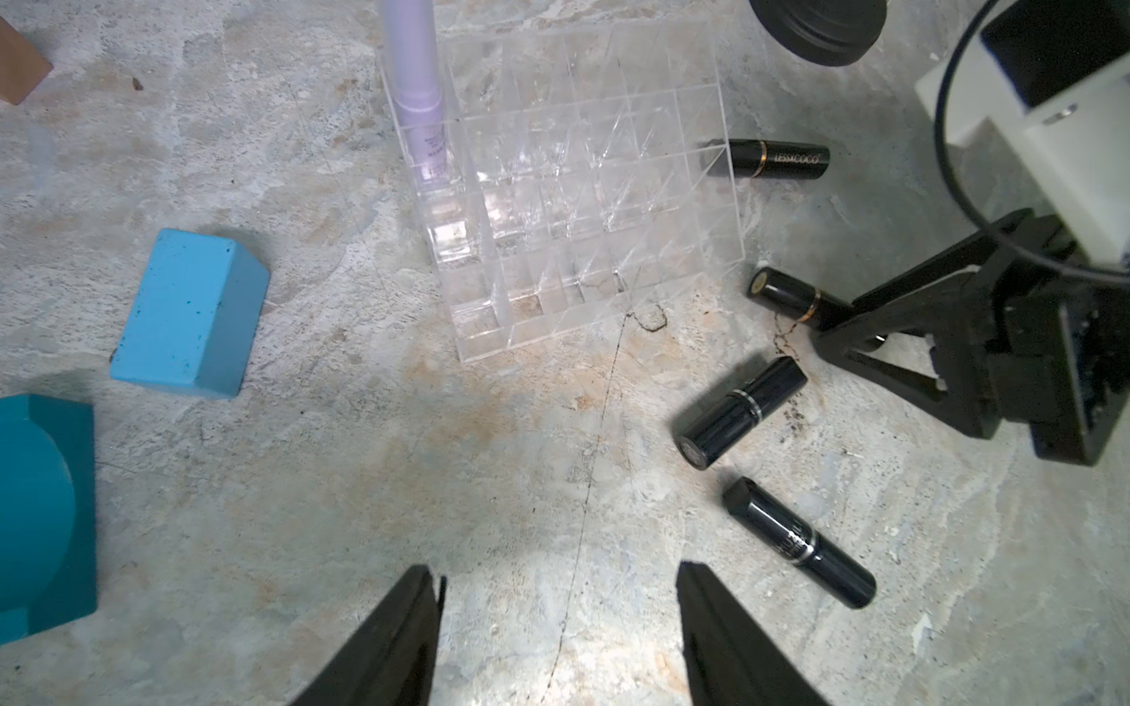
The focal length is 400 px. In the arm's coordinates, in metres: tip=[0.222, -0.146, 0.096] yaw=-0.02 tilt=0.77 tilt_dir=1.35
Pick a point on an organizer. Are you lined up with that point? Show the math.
Organizer: pixel (549, 323)
Where the gripper would land if it went straight down: (520, 537)
Offset right in the image ≈ 0.013 m
Offset up in the image ≈ 0.096 m
Image right, in the arm's axes = (cos(yaw), sin(yaw)) = (cos(-0.02), sin(-0.02)) = (1.000, -0.020)
Image up, in the arm's axes = (-sin(yaw), cos(yaw)) = (0.020, 1.000)
Move = offset right × image right + offset up × image up = 0.013 × (1.000, -0.020) + 0.096 × (0.020, 1.000) = (0.015, 0.096) m
New position = tip + move = (0.222, -0.146) + (0.015, 0.096) = (0.237, -0.050) m
Distance to move = √(0.015² + 0.096²) = 0.097 m
Lined up (within 0.02 m)? 0.097 ≥ 0.02, so no
